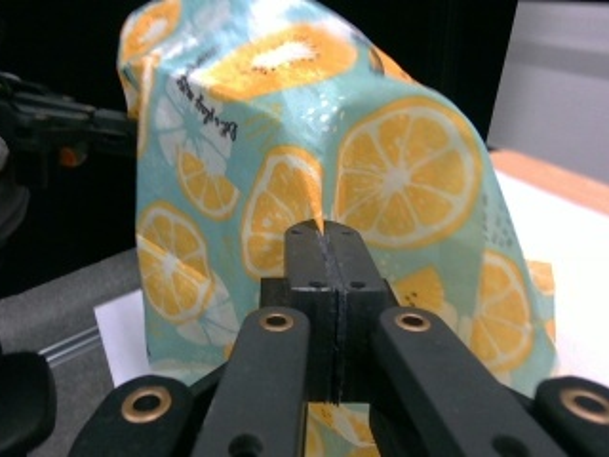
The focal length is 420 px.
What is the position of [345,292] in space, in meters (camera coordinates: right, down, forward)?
(0.008, 0.012, 0.079)

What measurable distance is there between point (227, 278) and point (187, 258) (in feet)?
0.085

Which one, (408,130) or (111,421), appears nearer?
(111,421)

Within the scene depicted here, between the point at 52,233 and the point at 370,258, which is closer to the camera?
the point at 370,258

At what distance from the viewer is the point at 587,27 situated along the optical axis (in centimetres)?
127.7

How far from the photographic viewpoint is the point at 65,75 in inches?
38.62

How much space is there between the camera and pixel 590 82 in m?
1.324

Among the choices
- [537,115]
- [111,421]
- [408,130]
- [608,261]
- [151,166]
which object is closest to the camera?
[111,421]

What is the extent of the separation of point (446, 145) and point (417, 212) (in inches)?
1.02

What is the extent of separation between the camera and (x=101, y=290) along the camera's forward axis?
1.362 metres

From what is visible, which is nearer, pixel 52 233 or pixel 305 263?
pixel 305 263

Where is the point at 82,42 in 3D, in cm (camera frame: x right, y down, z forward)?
(-53.8, -45.1, 96.9)

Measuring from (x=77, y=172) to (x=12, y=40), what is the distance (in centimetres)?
36.5

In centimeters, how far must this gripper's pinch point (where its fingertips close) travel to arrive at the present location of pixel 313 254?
1.8

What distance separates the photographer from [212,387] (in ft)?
0.209

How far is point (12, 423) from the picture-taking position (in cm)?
26.2

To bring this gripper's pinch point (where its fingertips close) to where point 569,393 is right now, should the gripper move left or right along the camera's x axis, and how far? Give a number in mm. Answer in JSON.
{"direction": "right", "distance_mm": 33}

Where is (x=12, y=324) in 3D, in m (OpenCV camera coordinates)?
(-0.933, 0.307, 1.263)

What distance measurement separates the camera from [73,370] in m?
1.128

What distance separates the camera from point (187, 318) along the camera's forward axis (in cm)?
18.2

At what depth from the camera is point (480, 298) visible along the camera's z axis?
0.540 feet

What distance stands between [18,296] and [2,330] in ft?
0.513

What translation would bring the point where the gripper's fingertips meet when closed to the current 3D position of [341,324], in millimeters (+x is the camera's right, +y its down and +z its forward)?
(4, 12, -32)

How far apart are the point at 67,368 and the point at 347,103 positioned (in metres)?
1.288

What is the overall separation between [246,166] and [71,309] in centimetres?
139.5

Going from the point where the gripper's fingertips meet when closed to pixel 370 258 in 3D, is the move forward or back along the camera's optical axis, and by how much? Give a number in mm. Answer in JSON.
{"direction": "back", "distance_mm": 20}

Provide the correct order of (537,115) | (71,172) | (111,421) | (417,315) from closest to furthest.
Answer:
(111,421) → (417,315) → (71,172) → (537,115)
